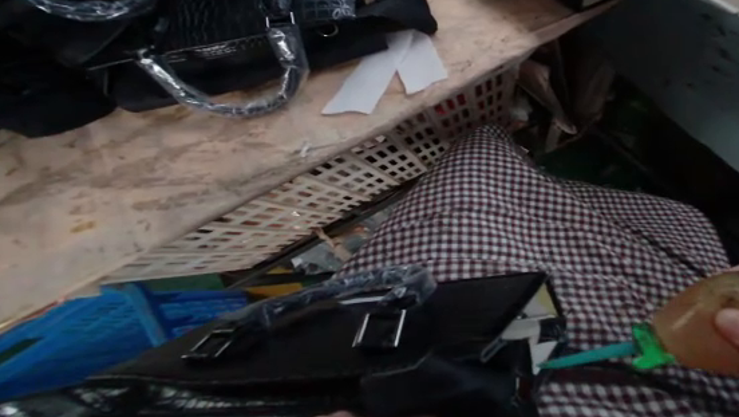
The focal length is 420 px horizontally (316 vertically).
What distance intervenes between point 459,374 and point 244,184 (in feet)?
0.928

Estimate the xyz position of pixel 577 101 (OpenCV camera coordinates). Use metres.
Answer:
(0.459, -0.307, 0.831)

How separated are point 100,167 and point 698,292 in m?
0.508

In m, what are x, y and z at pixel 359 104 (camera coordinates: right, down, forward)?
(-0.011, -0.127, 0.387)

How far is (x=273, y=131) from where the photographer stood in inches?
16.24

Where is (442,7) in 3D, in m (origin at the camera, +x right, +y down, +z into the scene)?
(0.067, -0.273, 0.383)

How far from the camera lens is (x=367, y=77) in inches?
15.30

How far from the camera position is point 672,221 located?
46.5cm

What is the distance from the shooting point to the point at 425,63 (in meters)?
0.369

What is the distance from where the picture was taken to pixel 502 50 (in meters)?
0.352

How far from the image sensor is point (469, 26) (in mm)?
367

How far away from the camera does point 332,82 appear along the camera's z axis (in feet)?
1.334

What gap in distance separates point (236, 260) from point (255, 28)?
18.81 inches

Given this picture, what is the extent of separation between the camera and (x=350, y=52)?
1.250 ft

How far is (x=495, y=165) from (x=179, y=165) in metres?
0.313

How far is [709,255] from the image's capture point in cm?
42.6
